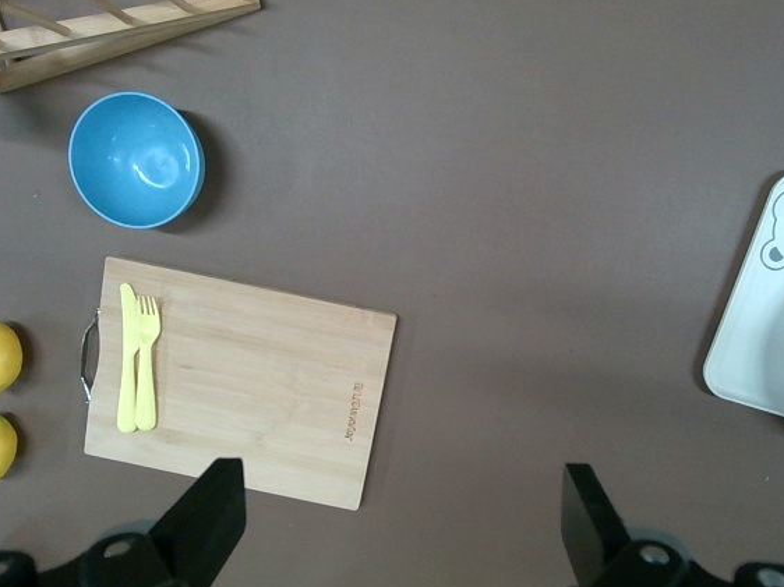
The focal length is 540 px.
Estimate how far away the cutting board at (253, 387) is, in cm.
61.7
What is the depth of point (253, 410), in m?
0.618
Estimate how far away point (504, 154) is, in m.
0.588
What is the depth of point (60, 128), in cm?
59.1
